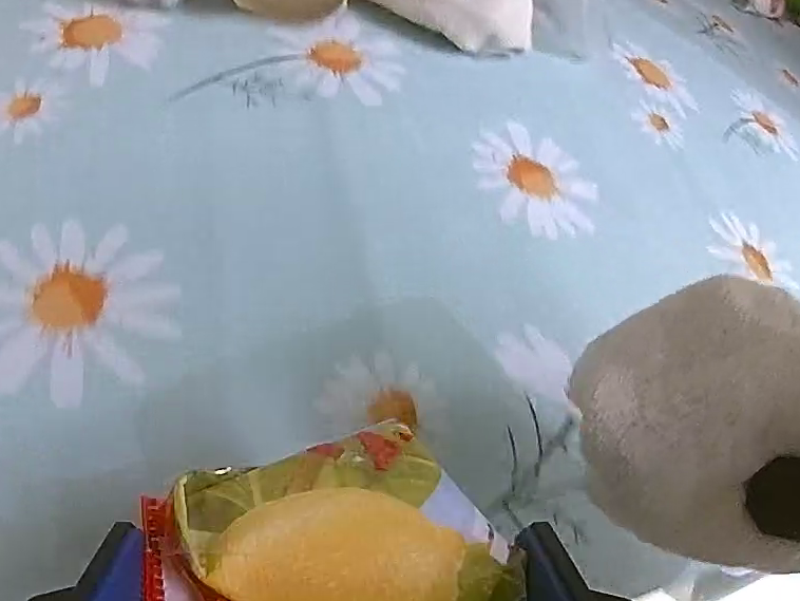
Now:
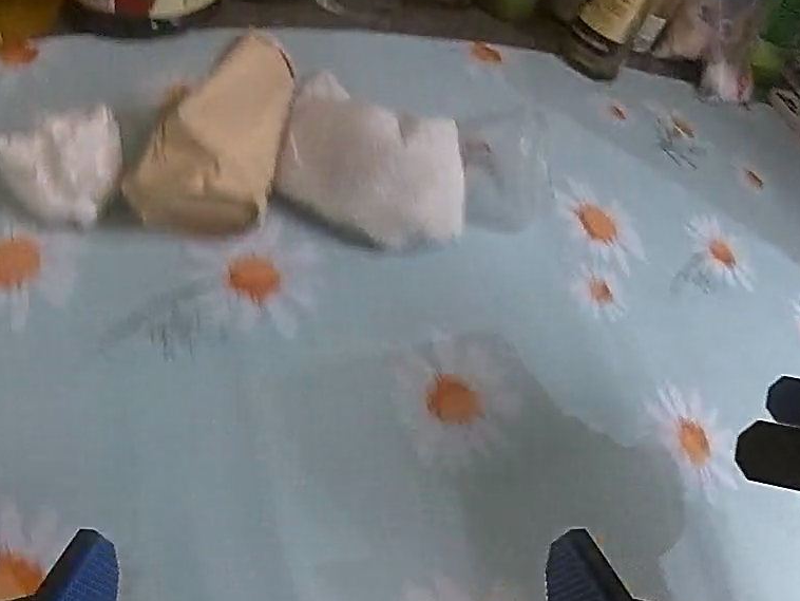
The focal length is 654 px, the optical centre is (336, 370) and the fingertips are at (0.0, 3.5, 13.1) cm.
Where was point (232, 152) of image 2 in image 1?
out of view
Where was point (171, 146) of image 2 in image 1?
out of view
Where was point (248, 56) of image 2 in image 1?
out of view
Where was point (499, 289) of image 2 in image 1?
[568, 101]
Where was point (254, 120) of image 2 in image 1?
out of view
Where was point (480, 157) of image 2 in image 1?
[542, 3]
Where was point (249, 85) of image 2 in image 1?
out of view
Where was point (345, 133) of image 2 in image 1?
out of view
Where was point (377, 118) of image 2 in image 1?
out of view
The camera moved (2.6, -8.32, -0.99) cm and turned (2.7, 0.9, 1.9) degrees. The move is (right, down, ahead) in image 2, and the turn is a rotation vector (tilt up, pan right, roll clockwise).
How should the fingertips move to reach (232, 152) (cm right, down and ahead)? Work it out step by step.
In image 1: out of view, so can't triangulate
Estimated depth ≈ 24.6 cm
Right of the camera ≈ -4.1 cm
Down from the camera ≈ -8.6 cm
From the fingertips = (right, down, depth) − fingertips = (-4.1, -8.6, 24.6) − (0.0, 3.5, 13.1) = (-4.1, -12.1, 11.5) cm
Between the fingers? no
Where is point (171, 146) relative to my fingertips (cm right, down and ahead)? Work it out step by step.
In image 1: out of view, so can't triangulate
Estimated depth ≈ 23.6 cm
Right of the camera ≈ -6.4 cm
Down from the camera ≈ -8.6 cm
From the fingertips = (right, down, depth) − fingertips = (-6.4, -8.6, 23.6) − (0.0, 3.5, 13.1) = (-6.4, -12.1, 10.5) cm
Between the fingers? no
